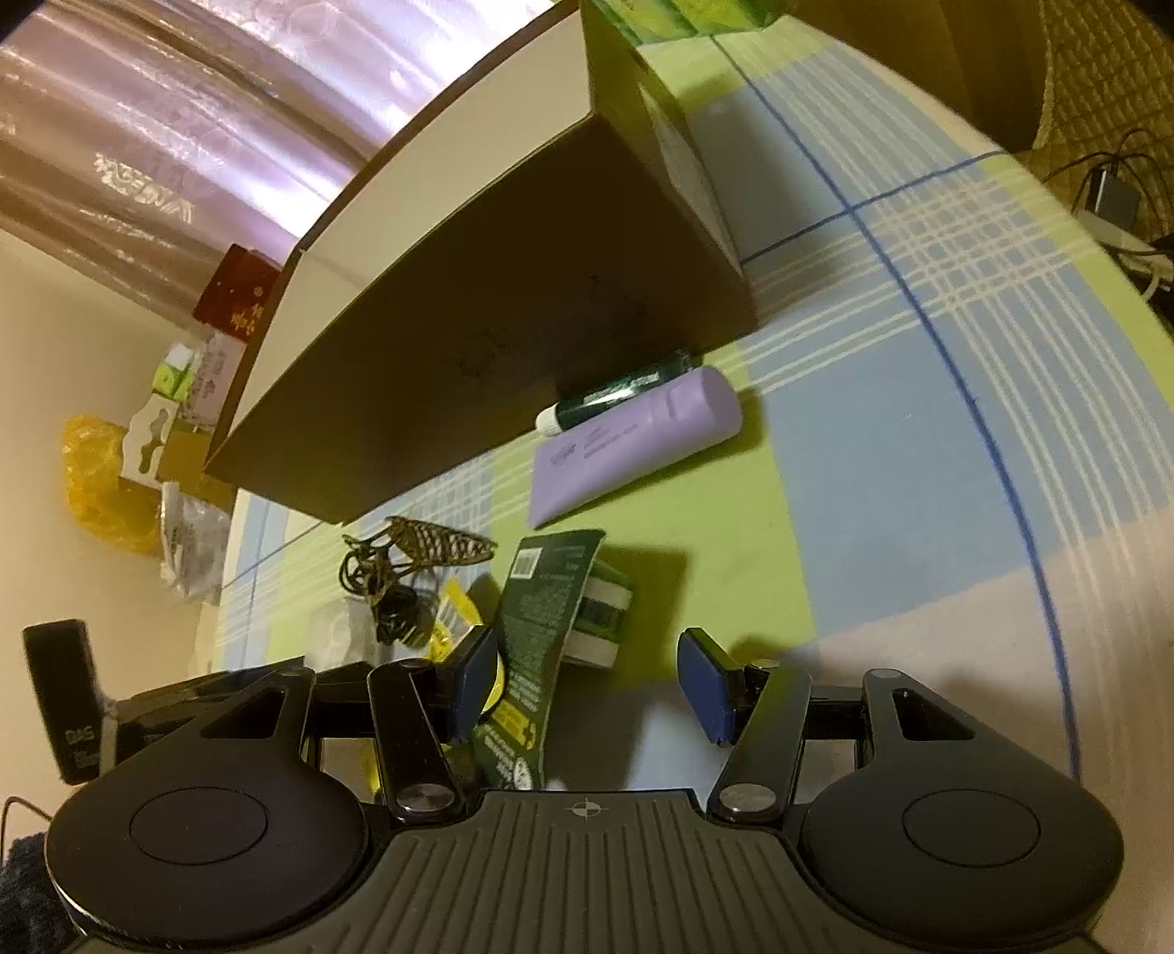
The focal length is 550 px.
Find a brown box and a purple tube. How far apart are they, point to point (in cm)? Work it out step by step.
Brown box: pixel (536, 240), depth ≈ 17.5 cm
Purple tube: pixel (687, 415), depth ≈ 19.1 cm
Offset across the image ≈ 8.0 cm
Depth offset = 19.1 - 17.5 = 1.6 cm
Distance = √(offset across the image² + depth offset²) = √(8.0² + 1.6²) = 8.2 cm
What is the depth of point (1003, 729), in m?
0.11
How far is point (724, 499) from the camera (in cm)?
20.0
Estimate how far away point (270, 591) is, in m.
0.46
